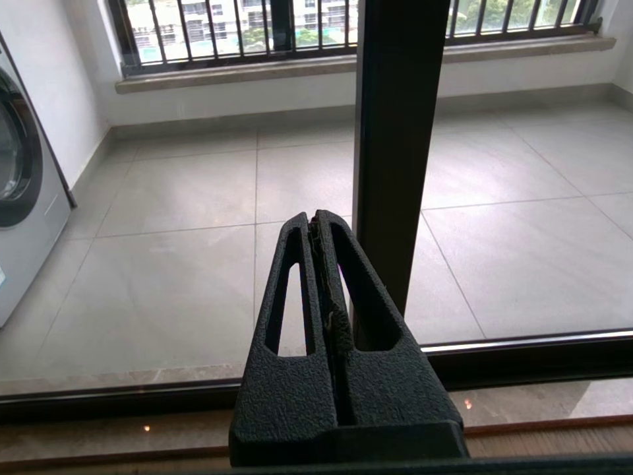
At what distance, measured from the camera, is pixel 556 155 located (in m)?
1.810

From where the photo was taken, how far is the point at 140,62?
196.1 centimetres

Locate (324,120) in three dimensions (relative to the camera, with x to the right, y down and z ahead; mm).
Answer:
(30, -576, 2106)

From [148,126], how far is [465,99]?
5.157 feet

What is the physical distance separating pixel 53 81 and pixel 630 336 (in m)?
1.916

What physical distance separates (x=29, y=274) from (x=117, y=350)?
16.51 inches

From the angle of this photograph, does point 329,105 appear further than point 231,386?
Yes

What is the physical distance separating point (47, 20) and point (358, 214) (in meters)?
1.578

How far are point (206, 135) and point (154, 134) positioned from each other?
264 millimetres

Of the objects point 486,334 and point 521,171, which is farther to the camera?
point 521,171

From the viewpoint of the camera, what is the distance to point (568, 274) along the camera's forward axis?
1.319 m

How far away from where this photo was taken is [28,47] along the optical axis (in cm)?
137.3

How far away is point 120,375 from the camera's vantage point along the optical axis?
3.430 ft

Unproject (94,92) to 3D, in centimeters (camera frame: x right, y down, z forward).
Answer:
(-102.2, -66.8, 185.4)

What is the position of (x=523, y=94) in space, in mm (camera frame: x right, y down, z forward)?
(1013, -710, 2199)

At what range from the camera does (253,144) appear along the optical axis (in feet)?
6.366

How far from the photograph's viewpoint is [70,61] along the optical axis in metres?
1.652

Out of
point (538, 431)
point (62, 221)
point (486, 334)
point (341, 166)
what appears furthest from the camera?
point (341, 166)

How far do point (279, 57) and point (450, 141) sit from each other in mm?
898

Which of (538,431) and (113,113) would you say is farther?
(113,113)

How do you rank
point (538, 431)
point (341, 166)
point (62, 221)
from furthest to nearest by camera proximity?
point (341, 166) > point (62, 221) > point (538, 431)

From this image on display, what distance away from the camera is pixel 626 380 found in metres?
0.943

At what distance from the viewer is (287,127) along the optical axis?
6.710 ft
